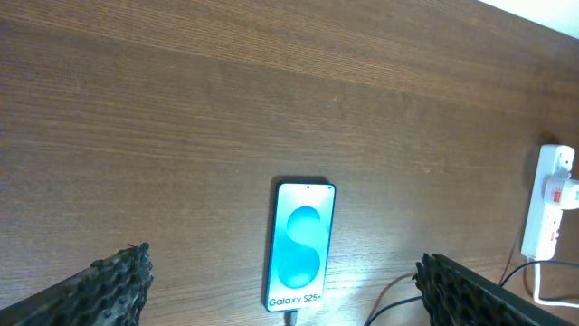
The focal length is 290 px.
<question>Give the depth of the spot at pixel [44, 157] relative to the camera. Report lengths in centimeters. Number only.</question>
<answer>25.3</answer>
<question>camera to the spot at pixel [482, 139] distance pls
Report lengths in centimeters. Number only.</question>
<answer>45.9</answer>
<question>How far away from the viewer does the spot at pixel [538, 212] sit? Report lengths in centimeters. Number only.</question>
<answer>51.2</answer>
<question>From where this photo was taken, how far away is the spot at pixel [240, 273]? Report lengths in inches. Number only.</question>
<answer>13.1</answer>
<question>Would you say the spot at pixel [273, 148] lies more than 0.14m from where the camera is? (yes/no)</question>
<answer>Yes</answer>
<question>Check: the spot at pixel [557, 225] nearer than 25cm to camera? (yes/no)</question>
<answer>No</answer>
